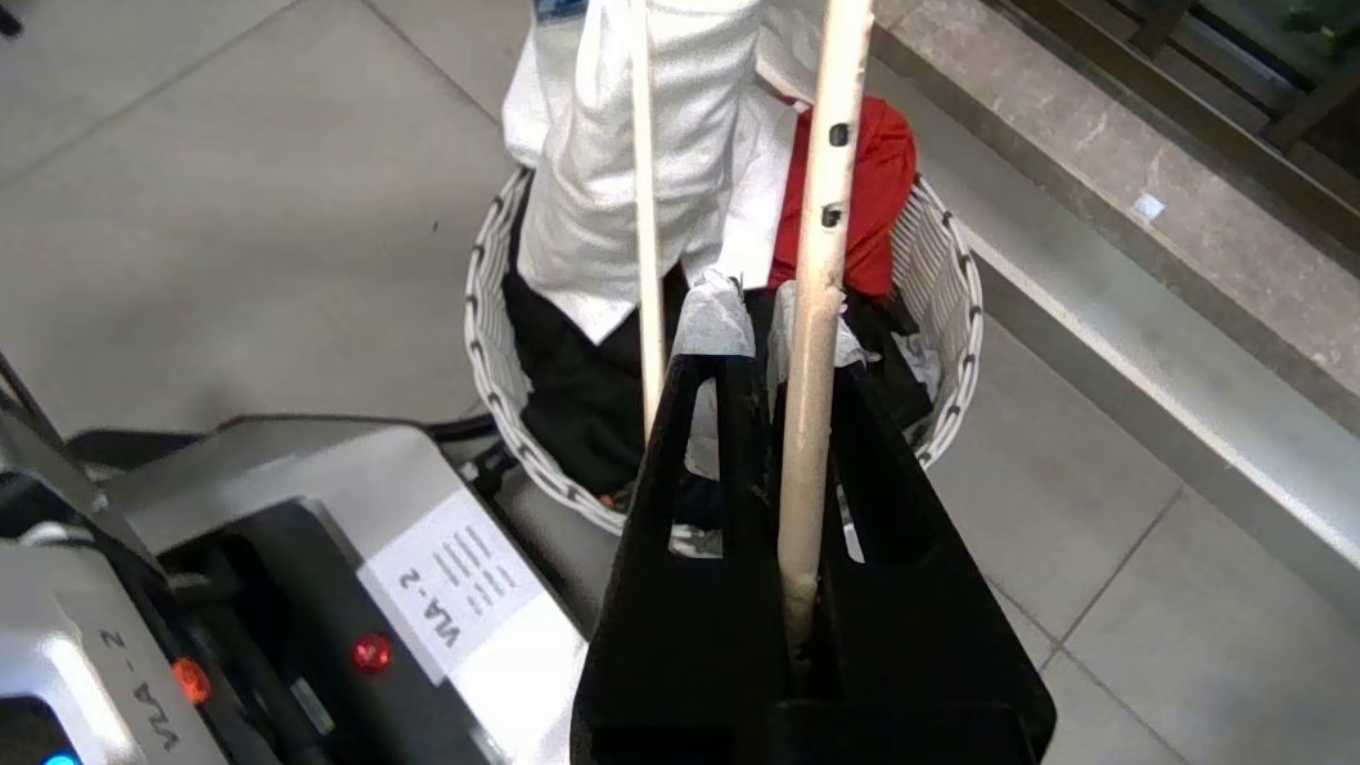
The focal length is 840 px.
The physical width of the label located at (454, 575) comes out to 0.10 m.
